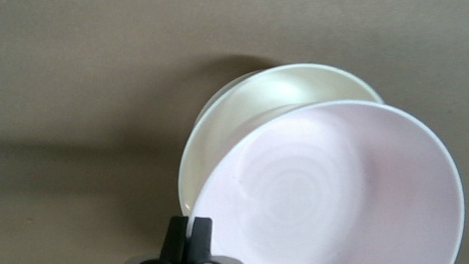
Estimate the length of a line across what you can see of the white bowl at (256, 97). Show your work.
Physical size: about 10.2 cm
Opposite edges: (180, 164), (342, 71)
Size in the image = sqrt((342 - 180)^2 + (164 - 71)^2) = 187 px
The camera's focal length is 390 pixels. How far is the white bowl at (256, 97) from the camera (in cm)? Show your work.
Distance from the camera = focal length * physical size / size in the image = 390 * 10.2 / 187 = 21.3 cm
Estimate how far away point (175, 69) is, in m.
0.213
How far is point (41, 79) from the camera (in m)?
0.202
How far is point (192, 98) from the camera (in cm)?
21.9
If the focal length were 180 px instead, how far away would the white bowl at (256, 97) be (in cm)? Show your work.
Distance from the camera = focal length * physical size / size in the image = 180 * 10.2 / 187 = 9.8 cm
